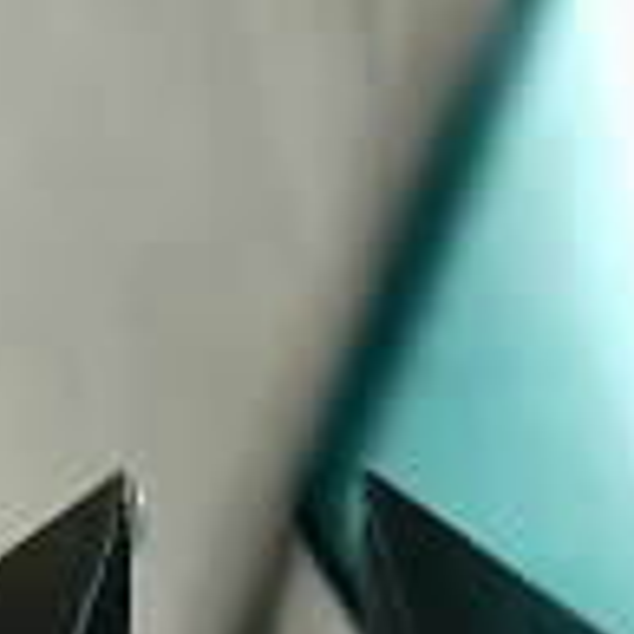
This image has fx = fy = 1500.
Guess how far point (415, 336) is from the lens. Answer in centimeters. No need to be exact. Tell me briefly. The camera is separated from point (415, 336) by 30 centimeters.
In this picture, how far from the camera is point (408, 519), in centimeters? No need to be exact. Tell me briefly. Point (408, 519) appears at a camera distance of 18 centimeters.
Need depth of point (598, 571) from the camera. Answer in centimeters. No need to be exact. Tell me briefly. From where the picture was taken, point (598, 571) is about 29 centimeters away.
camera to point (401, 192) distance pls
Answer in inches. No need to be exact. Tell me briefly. From the viewpoint of this photo, point (401, 192) is 11 inches away.
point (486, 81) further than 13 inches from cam nope
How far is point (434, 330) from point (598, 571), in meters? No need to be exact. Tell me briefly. Measured point to point, point (434, 330) and point (598, 571) are 0.05 meters apart.
